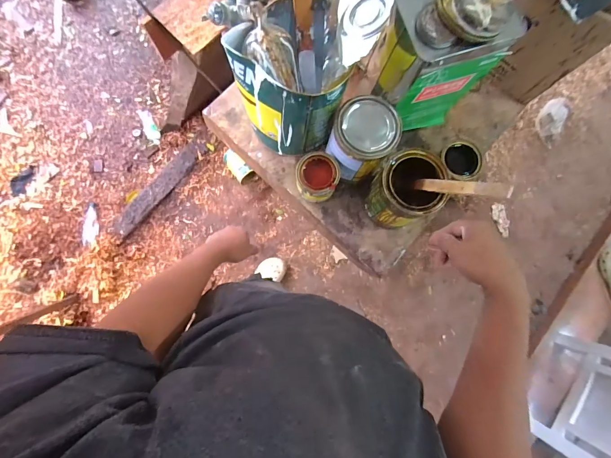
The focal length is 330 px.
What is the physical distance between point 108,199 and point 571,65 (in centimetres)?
157.2

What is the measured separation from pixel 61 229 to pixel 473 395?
1590 mm

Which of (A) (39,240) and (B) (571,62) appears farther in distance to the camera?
(A) (39,240)

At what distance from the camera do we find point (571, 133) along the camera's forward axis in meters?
1.465

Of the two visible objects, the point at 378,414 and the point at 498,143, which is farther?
the point at 498,143

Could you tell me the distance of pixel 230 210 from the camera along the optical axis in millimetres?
1332

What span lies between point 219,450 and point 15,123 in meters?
1.819

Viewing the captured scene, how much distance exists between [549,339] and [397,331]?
59.5cm

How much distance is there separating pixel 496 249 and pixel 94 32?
1837mm

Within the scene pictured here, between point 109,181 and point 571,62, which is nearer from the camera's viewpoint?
point 571,62

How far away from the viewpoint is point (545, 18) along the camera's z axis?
50.0cm

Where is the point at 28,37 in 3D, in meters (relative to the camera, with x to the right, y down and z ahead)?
(-1.213, -0.838, 1.426)

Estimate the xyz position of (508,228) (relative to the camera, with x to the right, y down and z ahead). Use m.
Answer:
(0.879, -0.001, 1.407)

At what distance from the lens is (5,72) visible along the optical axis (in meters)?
1.400

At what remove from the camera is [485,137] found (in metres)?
0.644

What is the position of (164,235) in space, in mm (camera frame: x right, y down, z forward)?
(-573, 25, 1324)

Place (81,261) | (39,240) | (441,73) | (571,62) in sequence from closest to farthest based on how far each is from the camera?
(441,73)
(571,62)
(81,261)
(39,240)

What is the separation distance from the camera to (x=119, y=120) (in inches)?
56.91

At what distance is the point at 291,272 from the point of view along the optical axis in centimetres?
132.1

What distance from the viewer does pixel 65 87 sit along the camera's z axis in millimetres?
1435

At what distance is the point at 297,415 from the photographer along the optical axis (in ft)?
0.616

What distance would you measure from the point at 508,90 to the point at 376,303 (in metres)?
0.913

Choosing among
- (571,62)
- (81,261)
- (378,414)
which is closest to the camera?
(378,414)
